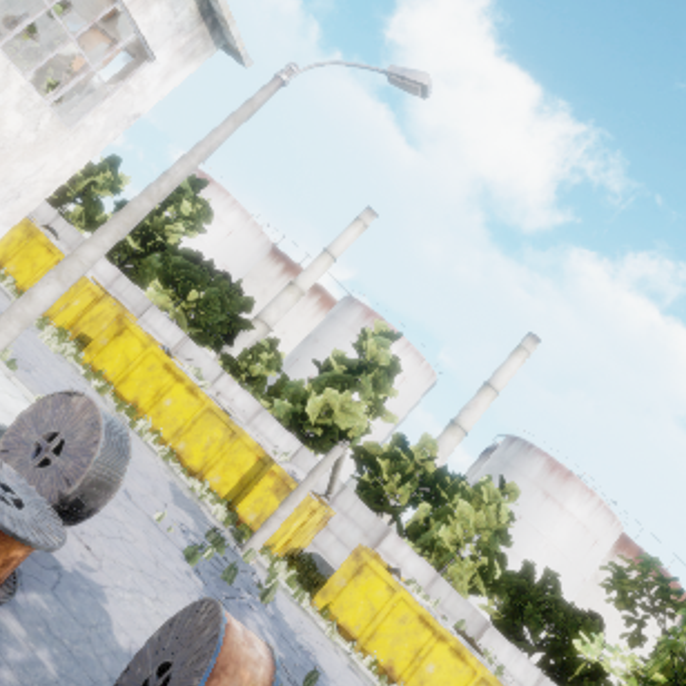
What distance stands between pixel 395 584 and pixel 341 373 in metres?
14.2

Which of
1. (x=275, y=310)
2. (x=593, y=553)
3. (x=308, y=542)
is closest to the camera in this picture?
(x=308, y=542)

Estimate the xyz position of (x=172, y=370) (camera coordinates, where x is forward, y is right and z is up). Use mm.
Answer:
(30354, -6916, -938)

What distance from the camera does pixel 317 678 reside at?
1771cm

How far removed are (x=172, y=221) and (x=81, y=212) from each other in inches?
256

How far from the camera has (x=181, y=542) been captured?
64.6 ft

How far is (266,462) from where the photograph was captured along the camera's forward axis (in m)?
28.6

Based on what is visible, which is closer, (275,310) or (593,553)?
(593,553)

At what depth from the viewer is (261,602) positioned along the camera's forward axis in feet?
67.9

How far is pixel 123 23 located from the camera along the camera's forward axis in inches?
716

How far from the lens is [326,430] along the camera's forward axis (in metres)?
37.5

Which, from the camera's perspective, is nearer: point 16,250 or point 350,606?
point 350,606

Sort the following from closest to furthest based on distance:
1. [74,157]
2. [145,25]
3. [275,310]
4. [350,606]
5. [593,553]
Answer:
[145,25]
[74,157]
[350,606]
[593,553]
[275,310]

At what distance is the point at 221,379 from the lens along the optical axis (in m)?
37.8

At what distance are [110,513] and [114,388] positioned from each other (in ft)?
47.8

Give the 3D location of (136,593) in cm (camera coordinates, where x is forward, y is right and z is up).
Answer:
(1400, -370, -446)

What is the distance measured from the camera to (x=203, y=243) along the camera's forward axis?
251 ft

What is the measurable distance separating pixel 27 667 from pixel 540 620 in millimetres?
31893

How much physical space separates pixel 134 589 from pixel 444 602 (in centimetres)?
2172

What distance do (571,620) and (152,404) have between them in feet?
76.1

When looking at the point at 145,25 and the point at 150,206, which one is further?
the point at 145,25

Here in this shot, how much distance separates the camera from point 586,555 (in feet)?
203

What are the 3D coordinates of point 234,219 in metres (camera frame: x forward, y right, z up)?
(77.09, -11.47, 13.78)
